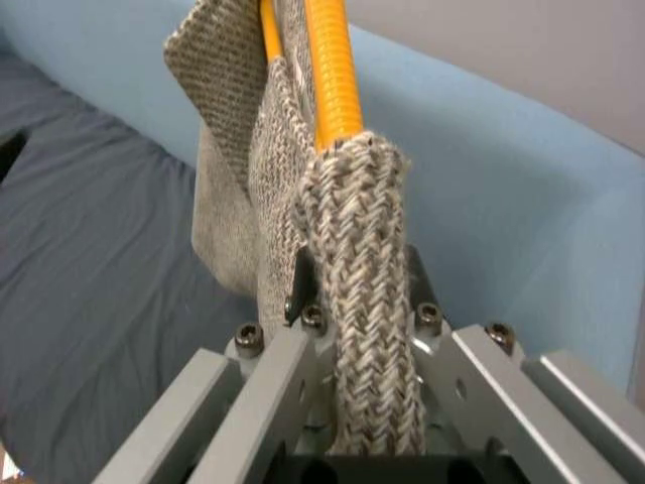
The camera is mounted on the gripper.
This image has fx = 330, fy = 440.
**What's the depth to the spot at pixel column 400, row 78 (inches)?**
23.9 in.

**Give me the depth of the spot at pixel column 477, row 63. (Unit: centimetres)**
62.8 cm.

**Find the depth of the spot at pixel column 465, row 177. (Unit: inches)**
23.1 in.

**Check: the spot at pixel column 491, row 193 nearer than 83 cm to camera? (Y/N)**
Y.

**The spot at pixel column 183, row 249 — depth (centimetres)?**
67.4 cm.

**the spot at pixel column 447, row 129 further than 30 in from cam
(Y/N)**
N.

